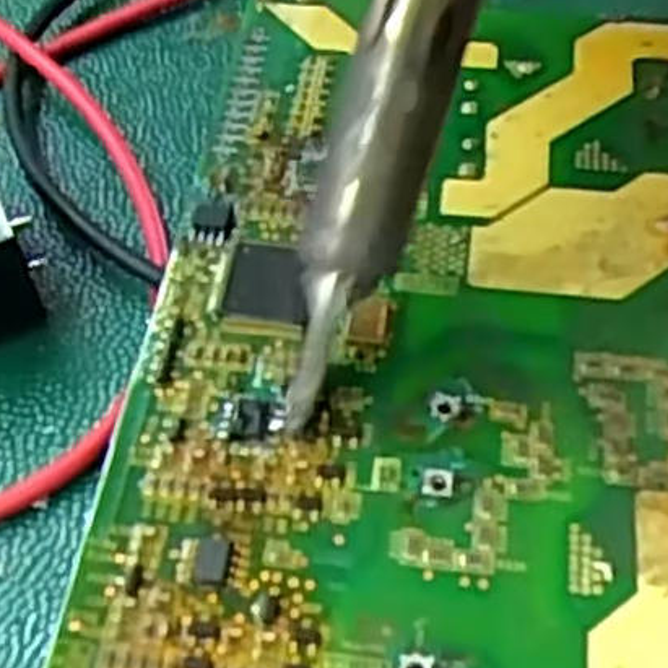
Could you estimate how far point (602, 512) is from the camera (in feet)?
0.393

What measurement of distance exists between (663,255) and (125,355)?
84 mm

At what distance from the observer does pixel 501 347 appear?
0.436ft

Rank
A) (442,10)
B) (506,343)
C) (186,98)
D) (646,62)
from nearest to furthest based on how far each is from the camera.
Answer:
(442,10), (506,343), (646,62), (186,98)

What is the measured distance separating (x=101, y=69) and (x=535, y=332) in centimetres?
12.0

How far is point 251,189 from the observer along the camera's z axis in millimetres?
150

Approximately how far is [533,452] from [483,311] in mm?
21

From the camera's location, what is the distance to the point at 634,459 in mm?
123

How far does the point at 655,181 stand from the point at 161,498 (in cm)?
7.7

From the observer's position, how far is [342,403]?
12.9 cm

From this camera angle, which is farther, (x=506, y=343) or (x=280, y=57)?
(x=280, y=57)

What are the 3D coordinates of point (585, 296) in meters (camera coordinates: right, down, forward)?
(0.031, -0.005, 0.137)

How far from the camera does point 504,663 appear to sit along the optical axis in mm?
110

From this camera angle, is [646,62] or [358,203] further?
[646,62]

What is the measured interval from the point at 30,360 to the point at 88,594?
0.067 meters

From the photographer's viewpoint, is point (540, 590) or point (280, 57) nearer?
point (540, 590)

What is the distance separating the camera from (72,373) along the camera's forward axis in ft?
0.572

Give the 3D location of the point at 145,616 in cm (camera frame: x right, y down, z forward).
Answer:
(-1.9, 2.9, 11.4)

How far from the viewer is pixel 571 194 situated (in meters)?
0.147

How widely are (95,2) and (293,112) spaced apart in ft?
0.298

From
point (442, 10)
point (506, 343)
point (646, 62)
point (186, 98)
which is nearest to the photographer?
point (442, 10)

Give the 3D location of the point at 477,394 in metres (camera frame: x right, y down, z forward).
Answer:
(0.017, 0.007, 0.129)

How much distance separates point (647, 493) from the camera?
0.121 meters
